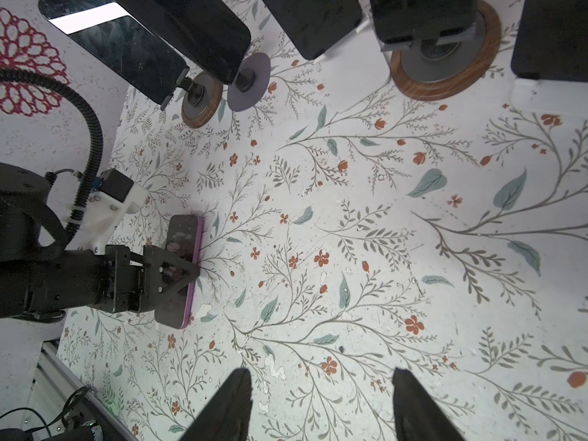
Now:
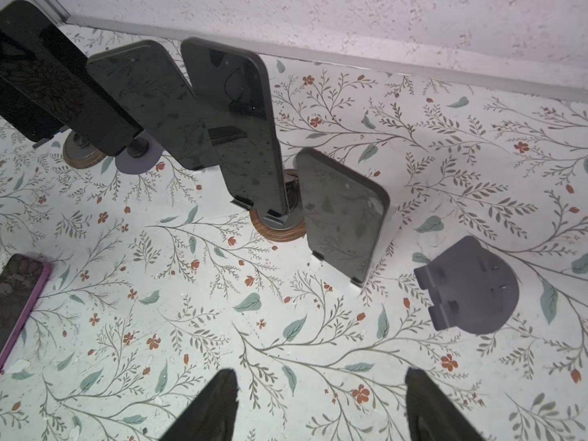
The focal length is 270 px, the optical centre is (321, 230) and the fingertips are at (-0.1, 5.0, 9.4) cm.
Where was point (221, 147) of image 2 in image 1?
out of view
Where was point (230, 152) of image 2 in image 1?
out of view
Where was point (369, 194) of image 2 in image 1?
out of view
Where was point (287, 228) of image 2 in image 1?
[458, 70]
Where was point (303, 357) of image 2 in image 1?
[540, 223]
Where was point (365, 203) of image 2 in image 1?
out of view
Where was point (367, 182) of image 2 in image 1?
out of view
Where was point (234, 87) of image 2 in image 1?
out of view
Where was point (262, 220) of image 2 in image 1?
[417, 77]
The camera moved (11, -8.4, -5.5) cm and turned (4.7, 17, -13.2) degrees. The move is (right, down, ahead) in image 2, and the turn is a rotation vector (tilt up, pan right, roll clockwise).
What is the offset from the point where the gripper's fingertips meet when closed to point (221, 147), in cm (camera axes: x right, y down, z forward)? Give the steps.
Match in image 1: out of view, so can't triangulate
Estimated depth ≈ 24.7 cm
Right of the camera ≈ -9.2 cm
Down from the camera ≈ -7.1 cm
Offset = (right, down, depth) - fingertips = (-9.2, -7.1, 24.7) - (-0.1, 5.0, 9.4) = (-9.1, -12.1, 15.3) cm
Would the fingertips close on that exact spot? no
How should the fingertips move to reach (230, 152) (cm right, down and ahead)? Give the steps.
Match in image 1: out of view, so can't triangulate
Estimated depth ≈ 24.5 cm
Right of the camera ≈ -8.3 cm
Down from the camera ≈ -6.7 cm
Offset = (right, down, depth) - fingertips = (-8.3, -6.7, 24.5) - (-0.1, 5.0, 9.4) = (-8.2, -11.7, 15.1) cm
Would the fingertips close on that exact spot? no
